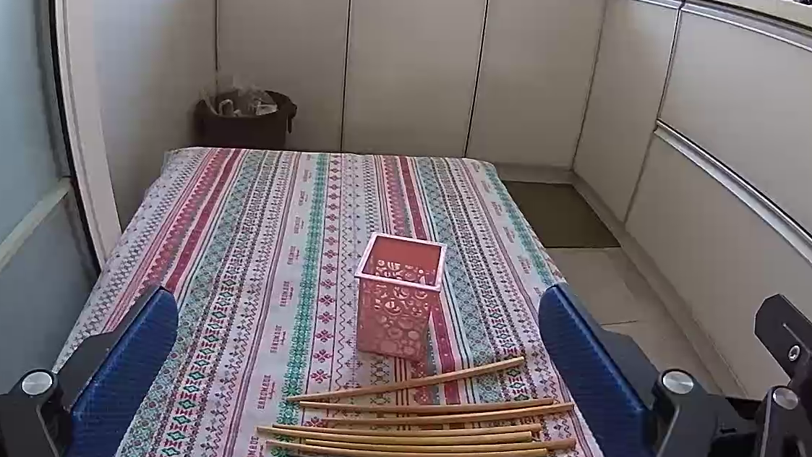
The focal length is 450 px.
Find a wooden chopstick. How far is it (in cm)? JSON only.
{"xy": [507, 364], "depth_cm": 40.2}
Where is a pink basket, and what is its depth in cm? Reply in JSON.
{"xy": [395, 312], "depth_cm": 39.0}
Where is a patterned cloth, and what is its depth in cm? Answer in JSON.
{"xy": [258, 240], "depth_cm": 57.6}
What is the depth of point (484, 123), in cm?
137.1
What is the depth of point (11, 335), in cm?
30.3
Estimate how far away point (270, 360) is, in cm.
40.1
